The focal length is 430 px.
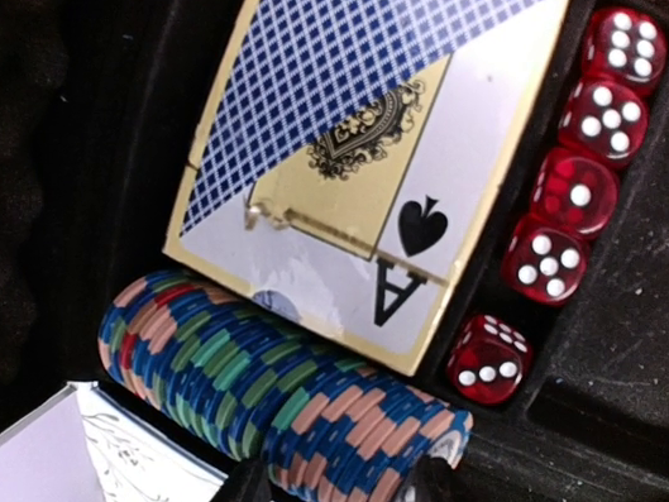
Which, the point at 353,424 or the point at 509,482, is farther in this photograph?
the point at 509,482

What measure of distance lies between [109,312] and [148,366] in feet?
0.057

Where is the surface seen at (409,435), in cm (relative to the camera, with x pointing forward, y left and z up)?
(8.6, -1.6, -4.0)

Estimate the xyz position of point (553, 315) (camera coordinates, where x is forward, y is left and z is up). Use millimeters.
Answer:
(89, -50, -15)

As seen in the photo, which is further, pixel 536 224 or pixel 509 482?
pixel 509 482

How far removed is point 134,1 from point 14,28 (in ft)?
0.091

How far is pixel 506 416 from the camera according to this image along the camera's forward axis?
9.1cm

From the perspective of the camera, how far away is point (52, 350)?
107 millimetres

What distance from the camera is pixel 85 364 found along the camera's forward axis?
0.110 meters

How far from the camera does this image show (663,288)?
0.283ft

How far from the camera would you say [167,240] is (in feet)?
0.319

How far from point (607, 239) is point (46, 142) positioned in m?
0.135

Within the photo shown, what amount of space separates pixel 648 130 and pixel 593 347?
55 mm

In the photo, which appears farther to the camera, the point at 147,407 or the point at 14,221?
the point at 147,407

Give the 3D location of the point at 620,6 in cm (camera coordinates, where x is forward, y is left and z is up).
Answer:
(6.7, -6.0, 5.2)

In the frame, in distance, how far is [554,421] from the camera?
92 millimetres

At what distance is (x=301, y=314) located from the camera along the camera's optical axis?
0.295 ft

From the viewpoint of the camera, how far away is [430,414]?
9.0 centimetres

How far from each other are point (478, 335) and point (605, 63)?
65 millimetres

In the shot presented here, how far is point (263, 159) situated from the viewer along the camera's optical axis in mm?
87
